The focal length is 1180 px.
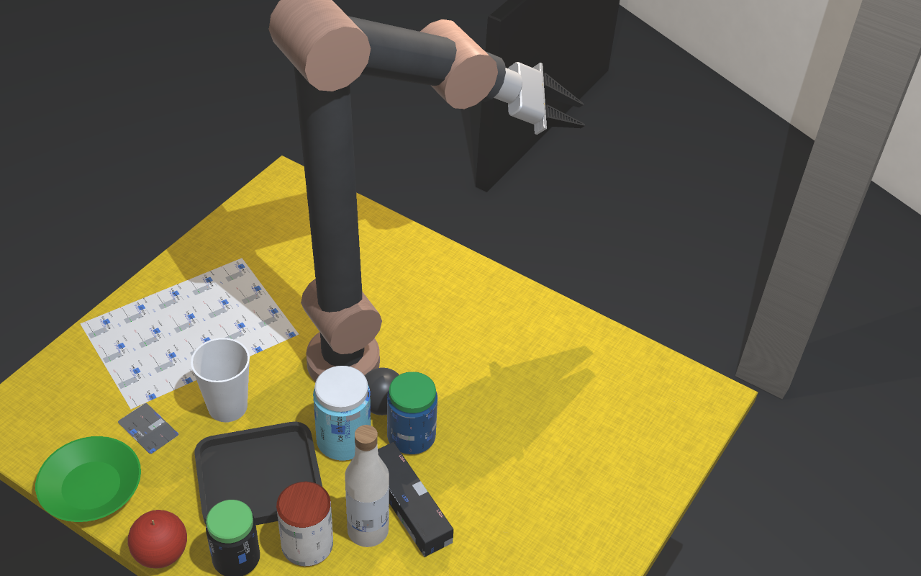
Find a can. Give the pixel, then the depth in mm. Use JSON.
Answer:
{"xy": [305, 523], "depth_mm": 1585}

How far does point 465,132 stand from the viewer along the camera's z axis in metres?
3.756

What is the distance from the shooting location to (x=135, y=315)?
6.471 feet

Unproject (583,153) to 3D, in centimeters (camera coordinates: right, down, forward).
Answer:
(38.8, -42.6, 371.4)

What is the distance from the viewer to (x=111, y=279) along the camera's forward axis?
3.249 meters

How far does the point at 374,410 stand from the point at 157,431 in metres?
0.336

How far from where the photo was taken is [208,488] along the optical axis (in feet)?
5.714

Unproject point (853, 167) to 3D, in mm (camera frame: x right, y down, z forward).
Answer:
(840, -258, 2511)

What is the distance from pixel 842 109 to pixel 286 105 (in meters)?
1.941

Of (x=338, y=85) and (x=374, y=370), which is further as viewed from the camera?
(x=374, y=370)

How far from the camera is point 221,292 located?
201.7 cm

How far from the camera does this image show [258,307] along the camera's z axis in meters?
1.997

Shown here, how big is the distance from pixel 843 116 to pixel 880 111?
7.9 cm

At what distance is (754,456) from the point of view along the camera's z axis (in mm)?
2933

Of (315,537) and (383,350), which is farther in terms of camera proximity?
(383,350)

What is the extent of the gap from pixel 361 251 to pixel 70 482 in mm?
645

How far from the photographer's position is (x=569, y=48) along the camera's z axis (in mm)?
3623

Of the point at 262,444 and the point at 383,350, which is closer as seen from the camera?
the point at 262,444
